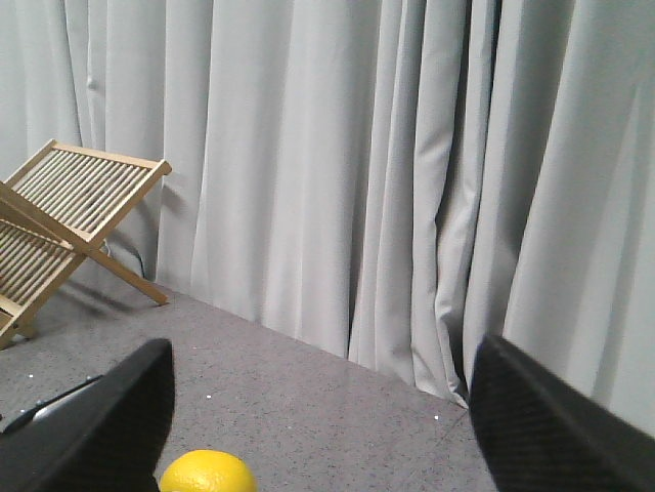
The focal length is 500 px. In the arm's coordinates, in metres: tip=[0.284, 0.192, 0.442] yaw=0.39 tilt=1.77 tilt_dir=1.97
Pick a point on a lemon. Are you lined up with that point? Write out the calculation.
Lemon: pixel (203, 470)
Spot straight below the gripper: below the picture
Gap right in the picture ≈ -0.098 m
Gap up in the picture ≈ 0.275 m
Picture right, in the arm's axes = (cos(yaw), sin(yaw)) = (cos(0.39), sin(0.39)) = (0.925, 0.380)
Picture up, in the arm's axes = (-sin(yaw), cos(yaw)) = (-0.380, 0.925)
Move = gap right · picture right + gap up · picture up = -0.098 · (0.925, 0.380) + 0.275 · (-0.380, 0.925) = (-0.195, 0.217) m
New position = tip + move = (0.284, 0.192) + (-0.195, 0.217) = (0.089, 0.409) m
Distance to move = √((-0.195)² + 0.217²) = 0.292 m
Lined up (within 0.02 m)? 0.292 ≥ 0.02, so no
